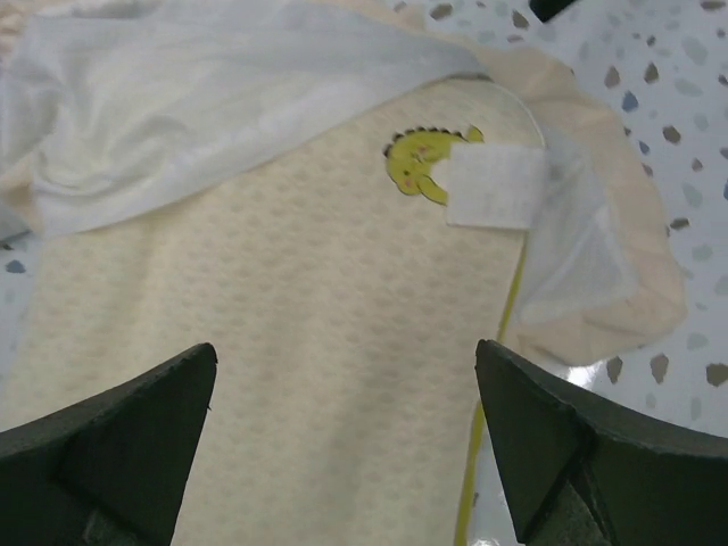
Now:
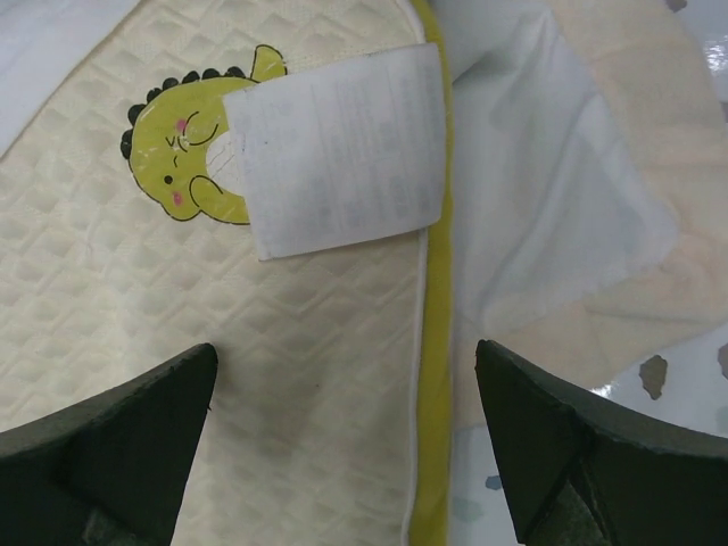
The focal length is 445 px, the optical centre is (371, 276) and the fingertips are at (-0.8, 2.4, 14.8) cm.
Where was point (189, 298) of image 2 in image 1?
[397, 234]
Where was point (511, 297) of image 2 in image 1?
[541, 302]
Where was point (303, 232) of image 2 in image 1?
[474, 214]
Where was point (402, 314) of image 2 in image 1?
[504, 275]
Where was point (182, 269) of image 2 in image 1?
[398, 218]
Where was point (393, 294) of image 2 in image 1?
[503, 262]
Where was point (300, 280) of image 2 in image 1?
[463, 239]
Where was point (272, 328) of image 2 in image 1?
[441, 260]
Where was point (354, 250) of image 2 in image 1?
[492, 233]
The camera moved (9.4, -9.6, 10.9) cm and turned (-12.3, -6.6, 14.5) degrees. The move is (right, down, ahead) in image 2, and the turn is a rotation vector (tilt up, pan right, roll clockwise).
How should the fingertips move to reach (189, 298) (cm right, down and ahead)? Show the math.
In image 1: (397, 234)
Lens distortion: small
With the camera's turn undone = (397, 234) rotated by (12.3, 6.6, -14.5) degrees = (426, 122)
Disparity in x = 426 - 189 = 237 px
Pixels from centre = 426 - 371 = 55 px
Depth = (focal length * move right - pixels from centre * move ahead) / disparity = (445 * 9.4 - 55 * 10.9) / 237 = (4183 - 599.5) / 237 = 3583.5 / 237 = 15.1 cm
Right of the camera = (x - centre x) * depth / focal length = (189 - 371) * 15.1 / 445 = -6.2 cm
Down from the camera = (y - centre y) * depth / focal length = (298 - 276) * 15.1 / 445 = 0.7 cm
From the fingertips = (right, down, depth) - fingertips = (-6.2, 0.7, 15.1) - (-0.8, 2.4, 14.8) = (-5.4, -1.7, 0.3) cm
Between the fingers? no
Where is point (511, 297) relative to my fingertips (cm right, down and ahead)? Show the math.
In image 1: (541, 302)
Lens distortion: small
With the camera's turn undone = (541, 302) rotated by (12.3, 6.6, -14.5) degrees = (596, 152)
Disparity in y = 152 - 297 = -145 px
Pixels from centre = 152 - 276 = -124 px
Depth = (focal length * move down - pixels from centre * move ahead) / disparity = (445 * (-9.6) - (-124) * 10.9) / (-145) = (-4272 - (-1351.6)) / (-145) = -2920.4 / (-145) = 20.1 cm
Right of the camera = (x - centre x) * depth / focal length = (511 - 371) * 20.1 / 445 = 6.3 cm
Down from the camera = (y - centre y) * depth / focal length = (297 - 276) * 20.1 / 445 = 0.9 cm
From the fingertips = (right, down, depth) - fingertips = (6.3, 0.9, 20.1) - (-0.8, 2.4, 14.8) = (7.1, -1.5, 5.3) cm
Between the fingers? no
